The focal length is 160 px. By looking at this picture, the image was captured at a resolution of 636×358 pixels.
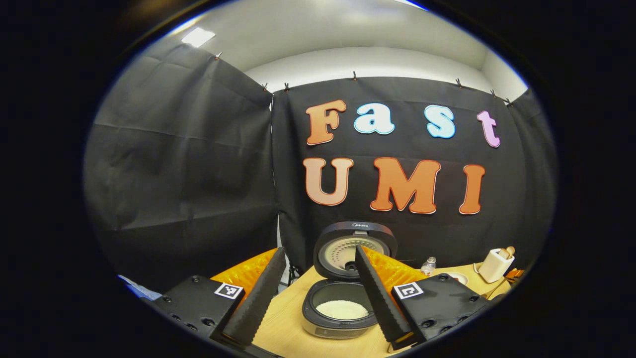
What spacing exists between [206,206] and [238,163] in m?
0.320

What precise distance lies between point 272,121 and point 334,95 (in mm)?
492

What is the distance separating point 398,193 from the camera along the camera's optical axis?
2.418ft

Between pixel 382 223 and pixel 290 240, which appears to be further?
pixel 290 240

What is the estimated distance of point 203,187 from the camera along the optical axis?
58.0cm

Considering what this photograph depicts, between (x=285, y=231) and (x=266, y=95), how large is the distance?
45.72 inches

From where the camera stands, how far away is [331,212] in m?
0.907

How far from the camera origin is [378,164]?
0.780 meters

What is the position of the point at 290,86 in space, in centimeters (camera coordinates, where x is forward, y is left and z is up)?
(104.0, 21.7, 85.2)

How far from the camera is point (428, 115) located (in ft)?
2.196

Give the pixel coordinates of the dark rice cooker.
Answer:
(318, 325)

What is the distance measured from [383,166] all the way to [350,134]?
0.282m

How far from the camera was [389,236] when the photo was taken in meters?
0.328

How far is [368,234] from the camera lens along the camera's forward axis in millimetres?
340

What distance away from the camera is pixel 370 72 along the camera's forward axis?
81.2 centimetres

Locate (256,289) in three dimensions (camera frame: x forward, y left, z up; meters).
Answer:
(0.072, 0.038, -0.077)

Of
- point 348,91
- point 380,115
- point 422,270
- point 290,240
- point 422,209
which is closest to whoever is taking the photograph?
point 422,270

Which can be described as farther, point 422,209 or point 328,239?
point 422,209
